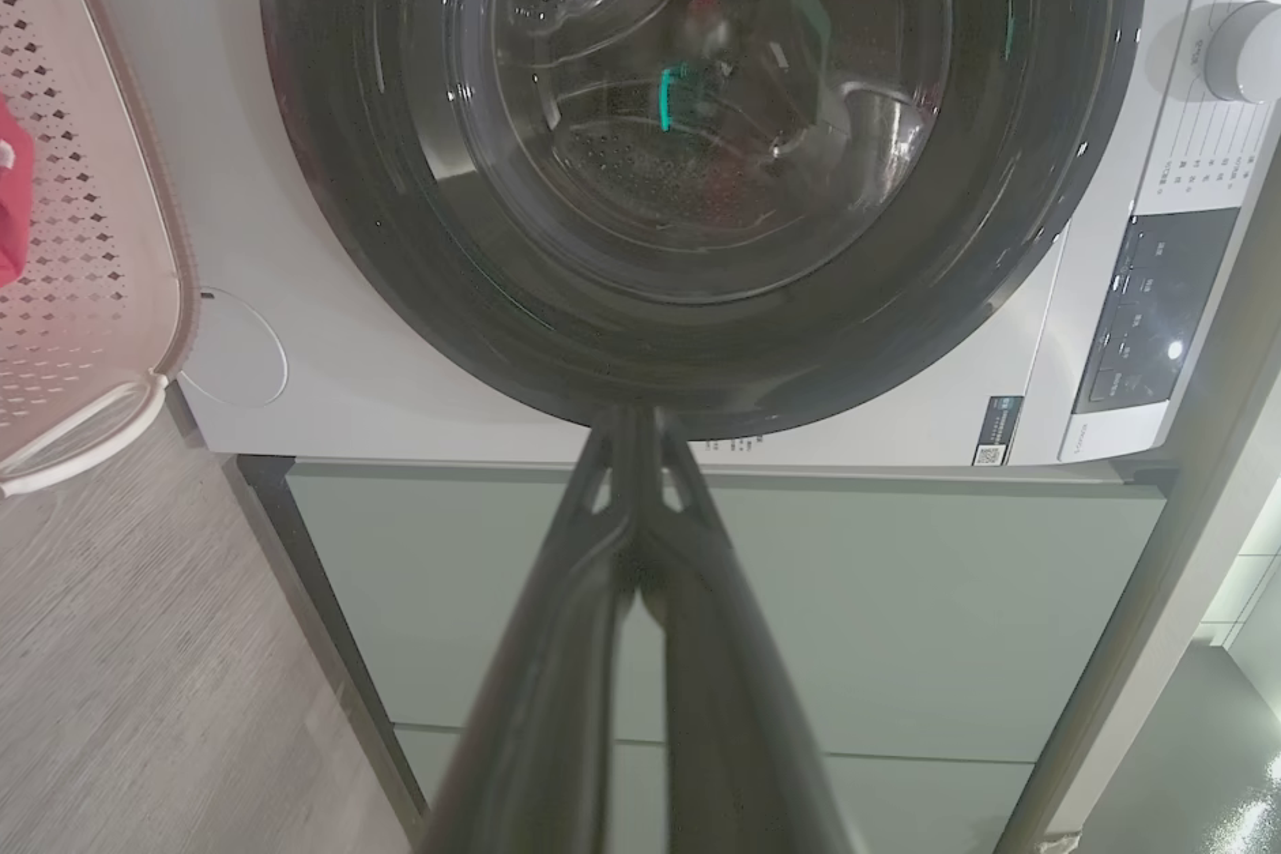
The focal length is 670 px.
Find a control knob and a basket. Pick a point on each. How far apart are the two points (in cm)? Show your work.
Control knob: pixel (1249, 49), depth ≈ 37.5 cm
Basket: pixel (91, 417), depth ≈ 38.1 cm
Difference in the image plane ≈ 71.1 cm
Depth difference = 38.1 − 37.5 = 0.6 cm
Total distance = √(difference in the image plane² + depth difference²) = √(71.1² + 0.6²) = 71.1 cm
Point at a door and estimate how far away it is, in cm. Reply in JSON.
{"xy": [1051, 187], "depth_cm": 39.1}
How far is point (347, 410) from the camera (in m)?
0.582
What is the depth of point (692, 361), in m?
0.490
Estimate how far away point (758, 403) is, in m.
0.493
